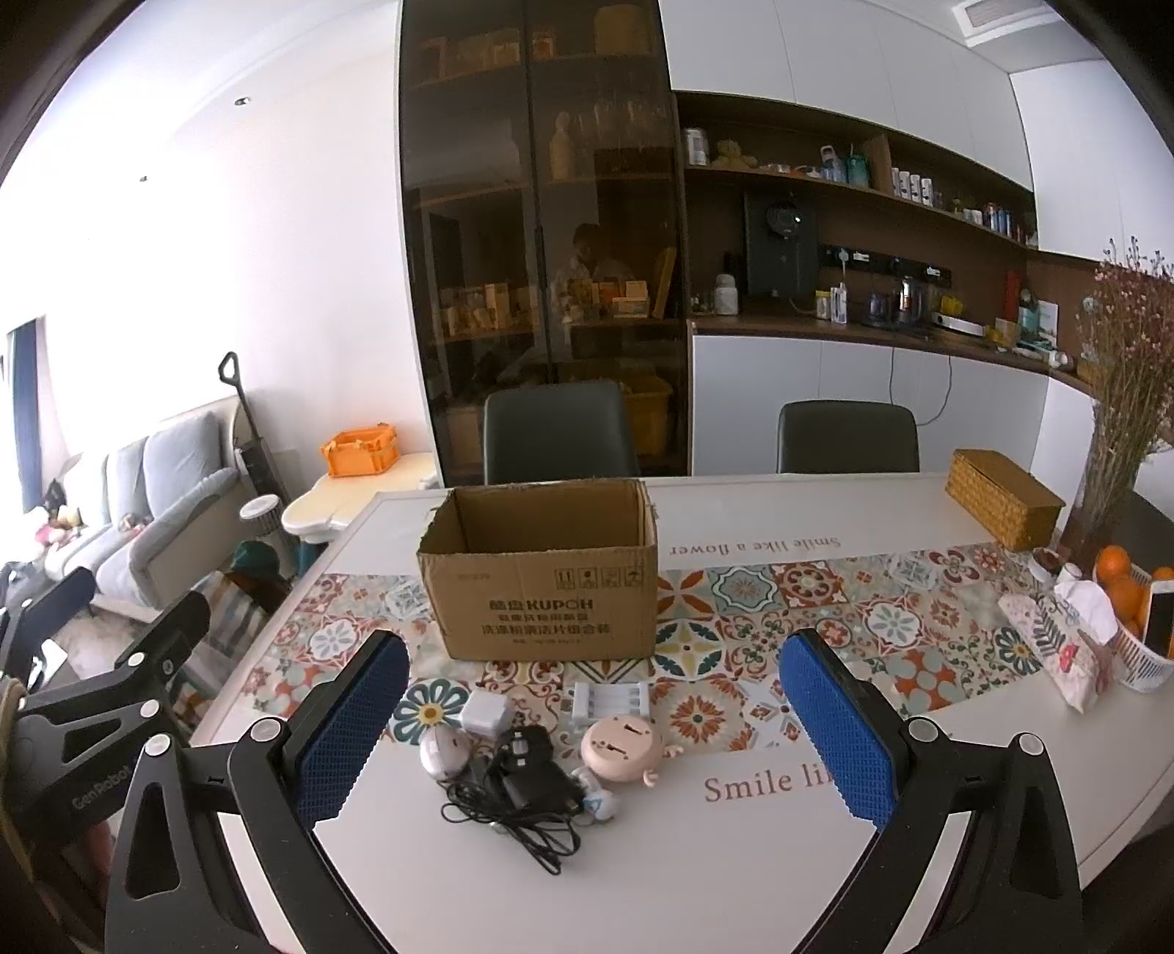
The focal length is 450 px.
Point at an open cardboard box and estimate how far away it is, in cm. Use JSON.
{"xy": [544, 580], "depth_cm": 41.6}
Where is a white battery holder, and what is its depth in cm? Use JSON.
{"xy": [610, 701], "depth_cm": 41.6}
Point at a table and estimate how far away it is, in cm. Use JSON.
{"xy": [661, 867], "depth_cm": 26.8}
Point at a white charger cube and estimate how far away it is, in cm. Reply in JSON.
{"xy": [486, 712], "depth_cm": 38.8}
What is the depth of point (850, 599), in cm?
52.2
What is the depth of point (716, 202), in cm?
129.4
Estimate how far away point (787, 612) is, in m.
0.517
